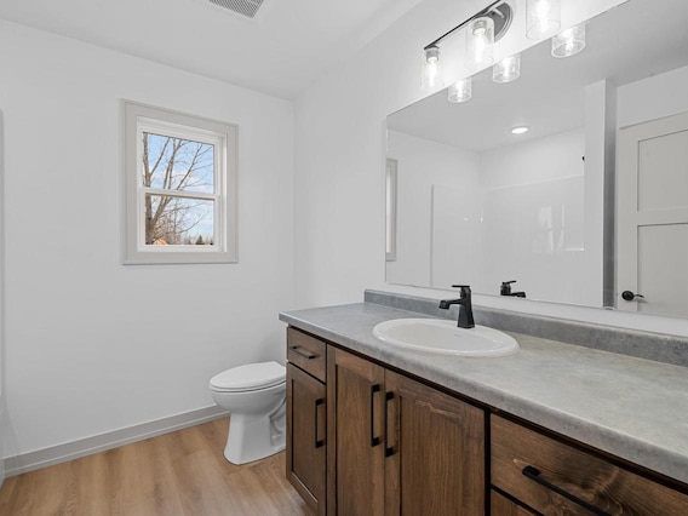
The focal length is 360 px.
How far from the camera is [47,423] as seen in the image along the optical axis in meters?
1.97

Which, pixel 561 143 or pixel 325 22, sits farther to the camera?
pixel 325 22

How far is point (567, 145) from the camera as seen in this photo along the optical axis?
50.6 inches

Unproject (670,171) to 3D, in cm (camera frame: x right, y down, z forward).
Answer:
(92, -25, 106)

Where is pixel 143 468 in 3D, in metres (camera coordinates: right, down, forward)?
(-1.14, 1.19, 1.97)

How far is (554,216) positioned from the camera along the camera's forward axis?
134 cm

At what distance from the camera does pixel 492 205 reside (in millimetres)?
1534

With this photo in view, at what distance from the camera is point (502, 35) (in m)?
1.44

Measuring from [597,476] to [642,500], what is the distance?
2.5 inches

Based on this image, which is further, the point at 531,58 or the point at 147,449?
the point at 147,449

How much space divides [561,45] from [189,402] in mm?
2807

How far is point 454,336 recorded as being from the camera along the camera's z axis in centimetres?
138

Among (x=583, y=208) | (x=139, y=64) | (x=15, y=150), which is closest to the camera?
(x=583, y=208)

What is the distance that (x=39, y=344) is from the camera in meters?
1.95

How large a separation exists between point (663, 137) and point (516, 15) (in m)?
0.70

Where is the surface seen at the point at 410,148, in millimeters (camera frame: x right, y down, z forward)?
(337, -566, 1856)

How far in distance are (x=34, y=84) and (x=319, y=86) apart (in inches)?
67.4

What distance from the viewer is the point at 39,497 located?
1.71 m

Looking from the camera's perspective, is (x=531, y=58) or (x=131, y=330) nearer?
(x=531, y=58)

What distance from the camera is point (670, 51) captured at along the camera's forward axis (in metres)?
1.07

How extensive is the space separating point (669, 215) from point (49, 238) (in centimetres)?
278

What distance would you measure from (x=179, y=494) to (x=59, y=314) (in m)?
1.23

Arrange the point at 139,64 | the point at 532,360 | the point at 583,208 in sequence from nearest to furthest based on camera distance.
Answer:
1. the point at 532,360
2. the point at 583,208
3. the point at 139,64
